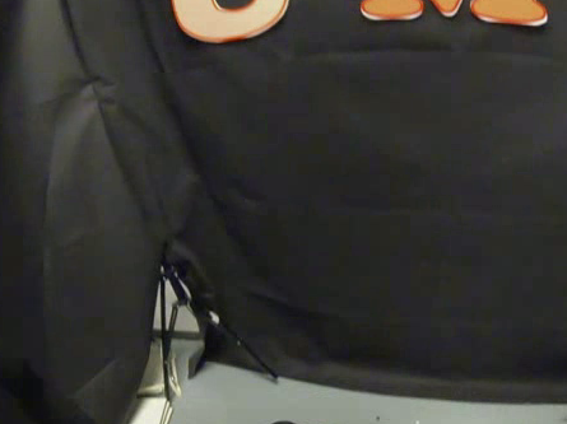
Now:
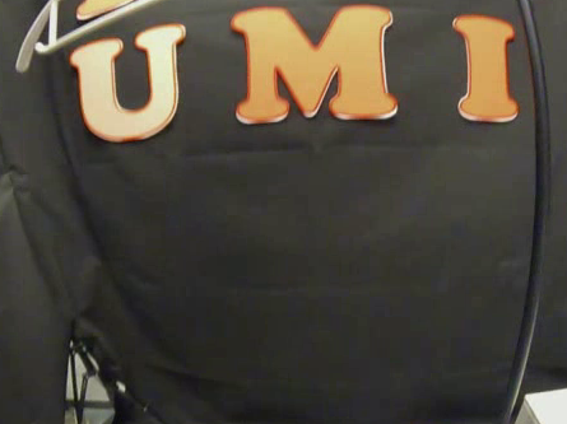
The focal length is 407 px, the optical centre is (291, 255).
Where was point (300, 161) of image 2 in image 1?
[435, 65]
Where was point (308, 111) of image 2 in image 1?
[447, 10]
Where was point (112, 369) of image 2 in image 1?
[205, 297]
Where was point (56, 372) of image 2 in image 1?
[143, 301]
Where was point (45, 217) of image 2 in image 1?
[134, 131]
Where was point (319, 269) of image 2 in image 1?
[456, 192]
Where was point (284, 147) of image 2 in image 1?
[418, 48]
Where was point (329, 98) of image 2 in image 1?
out of view
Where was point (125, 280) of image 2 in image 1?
[227, 199]
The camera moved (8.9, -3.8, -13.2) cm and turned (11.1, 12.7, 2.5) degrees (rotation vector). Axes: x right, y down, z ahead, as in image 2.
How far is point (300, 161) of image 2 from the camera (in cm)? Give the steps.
In image 1: (435, 65)
Lens distortion: too large to triangulate
Estimated depth: about 93.6 cm
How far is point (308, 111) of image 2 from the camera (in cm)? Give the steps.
In image 1: (447, 10)
Lens distortion: too large to triangulate
Estimated depth: about 90.3 cm
